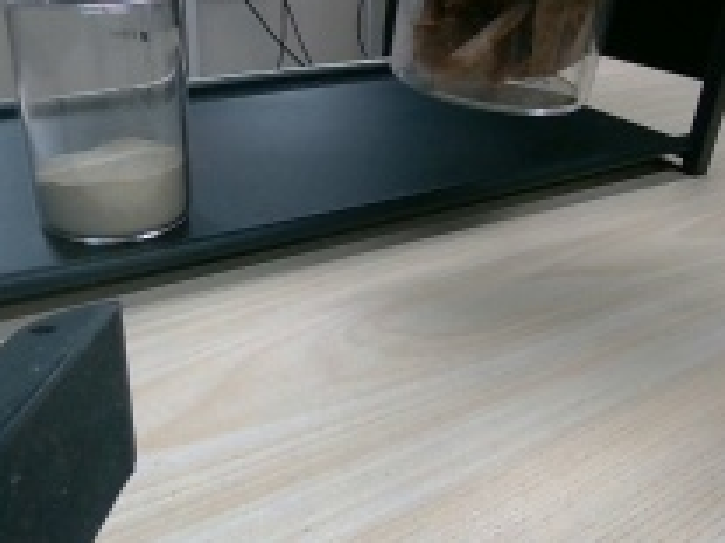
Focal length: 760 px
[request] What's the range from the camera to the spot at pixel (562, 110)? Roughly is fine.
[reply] Around 23 centimetres
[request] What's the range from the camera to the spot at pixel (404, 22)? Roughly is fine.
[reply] Around 24 centimetres
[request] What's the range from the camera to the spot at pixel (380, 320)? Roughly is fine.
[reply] Around 25 centimetres
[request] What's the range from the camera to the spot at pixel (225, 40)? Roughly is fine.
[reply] Around 175 centimetres
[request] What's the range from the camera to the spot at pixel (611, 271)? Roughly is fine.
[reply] Around 29 centimetres
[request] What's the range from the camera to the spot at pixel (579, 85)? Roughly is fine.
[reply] Around 23 centimetres
